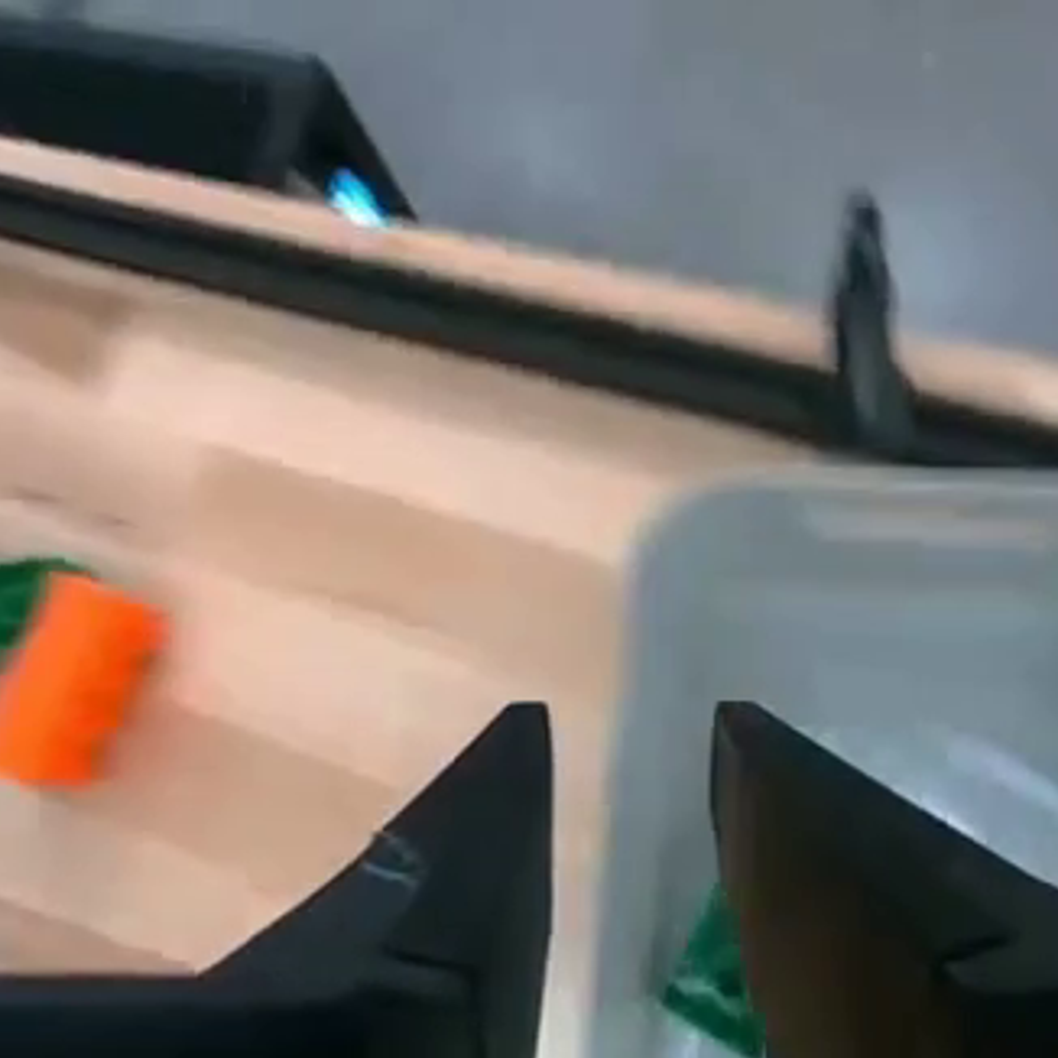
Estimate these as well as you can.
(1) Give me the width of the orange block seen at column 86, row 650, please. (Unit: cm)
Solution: 3.8
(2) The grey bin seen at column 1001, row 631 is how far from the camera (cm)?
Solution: 29.7
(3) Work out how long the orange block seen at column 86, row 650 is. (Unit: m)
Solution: 0.065
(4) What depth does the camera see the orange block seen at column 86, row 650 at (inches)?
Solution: 12.9
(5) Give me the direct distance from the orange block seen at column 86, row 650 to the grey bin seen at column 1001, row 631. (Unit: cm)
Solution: 27.3
